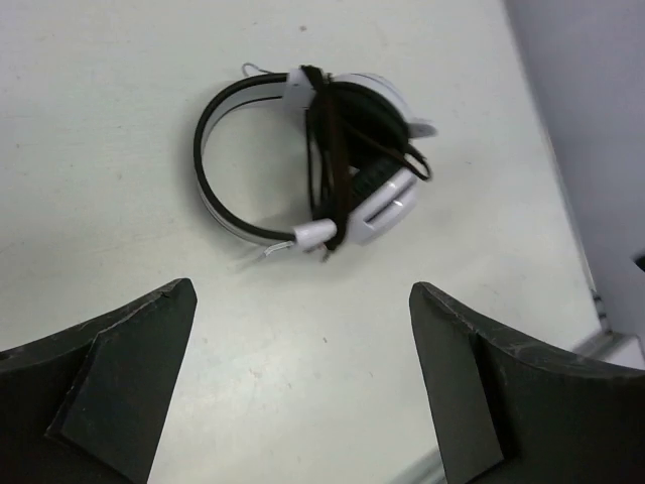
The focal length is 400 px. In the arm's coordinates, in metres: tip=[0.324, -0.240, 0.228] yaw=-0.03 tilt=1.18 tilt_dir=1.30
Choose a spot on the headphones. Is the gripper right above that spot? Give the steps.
Headphones: at (344, 187)
Spot straight below the gripper: (183, 314)
Gap right in the image ≈ 0.097 m
Gap up in the image ≈ 0.099 m
Image right, in the arm's axes = (cos(yaw), sin(yaw)) = (cos(-0.03), sin(-0.03)) = (1.000, -0.030)
Image up, in the arm's axes = (-sin(yaw), cos(yaw)) = (0.030, 1.000)
Move = gap right × image right + gap up × image up = 0.097 × (1.000, -0.030) + 0.099 × (0.030, 1.000) = (0.100, 0.096) m
Goal = tip + move = (0.324, -0.240) + (0.100, 0.096) = (0.424, -0.144) m
Length of the move = √(0.100² + 0.096²) = 0.139 m
Lined up (within 0.02 m)? 0.139 ≥ 0.02, so no
